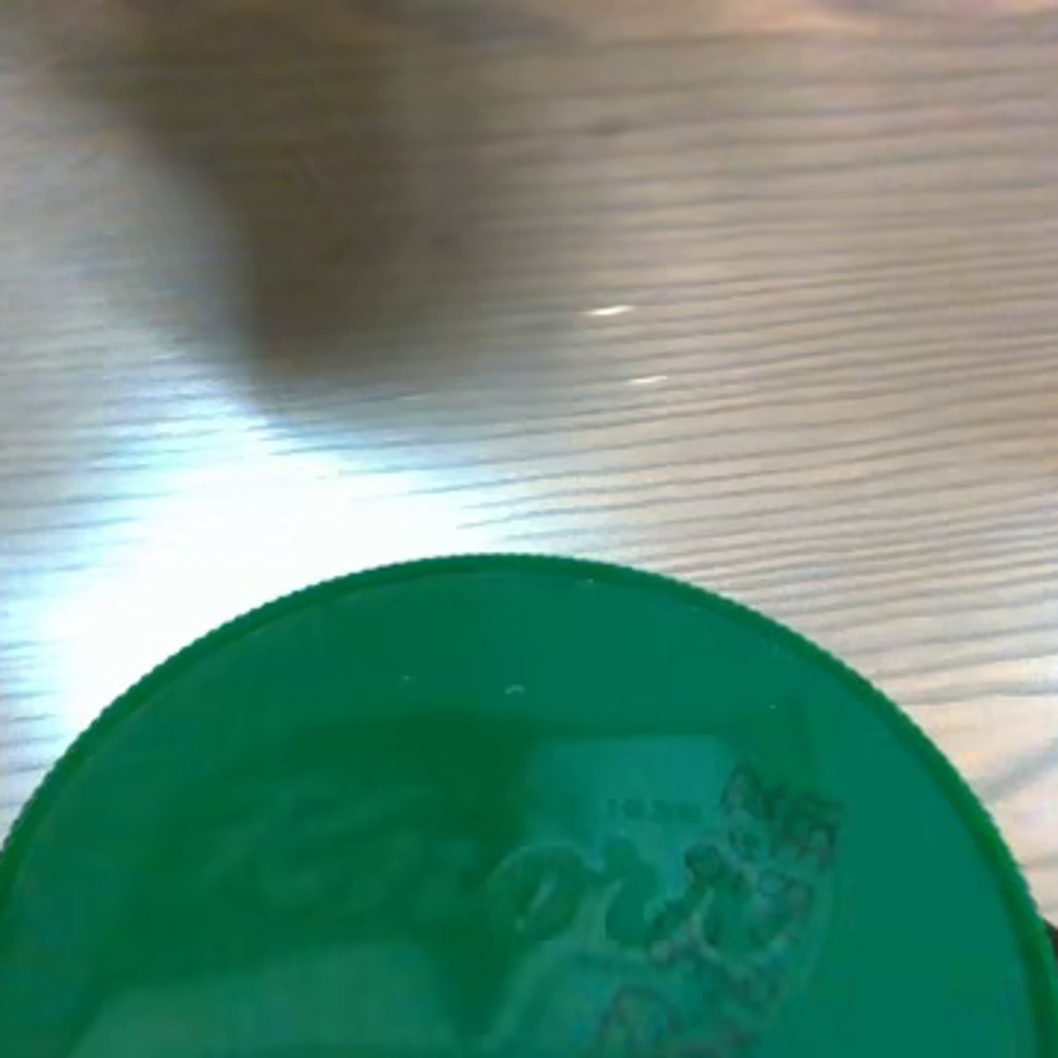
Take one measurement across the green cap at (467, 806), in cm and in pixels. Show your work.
Actual size ≈ 6.3 cm
Edge pixels: (27, 806), (977, 806)
Apparent size = 977 − 27 = 950 px
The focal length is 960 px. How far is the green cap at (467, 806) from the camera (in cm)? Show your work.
Distance from the camera = focal length × actual size / apparent size = 960 × 6.3 / 950 = 6.4 cm
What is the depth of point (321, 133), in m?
0.18
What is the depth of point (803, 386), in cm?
22.0
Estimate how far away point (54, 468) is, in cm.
18.7
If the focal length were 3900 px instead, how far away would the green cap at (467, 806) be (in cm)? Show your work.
Distance from the camera = focal length × actual size / apparent size = 3900 × 6.3 / 950 = 25.9 cm
